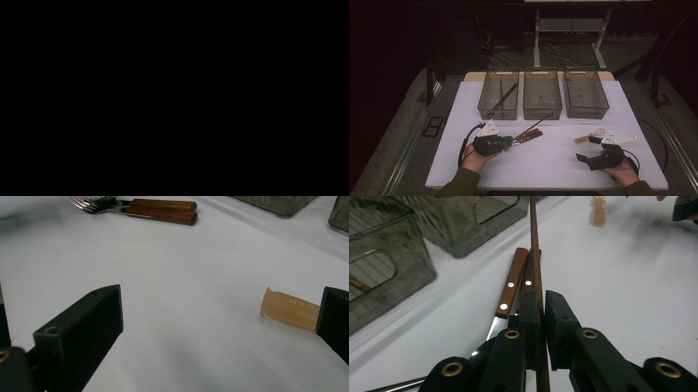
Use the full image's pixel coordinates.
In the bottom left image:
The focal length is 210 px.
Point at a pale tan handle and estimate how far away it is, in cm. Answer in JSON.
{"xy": [288, 307], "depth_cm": 13.9}
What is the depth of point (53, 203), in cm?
34.6
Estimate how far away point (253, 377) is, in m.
0.124
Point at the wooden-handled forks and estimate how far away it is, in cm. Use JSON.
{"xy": [153, 207], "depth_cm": 26.0}
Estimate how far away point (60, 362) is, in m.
0.057
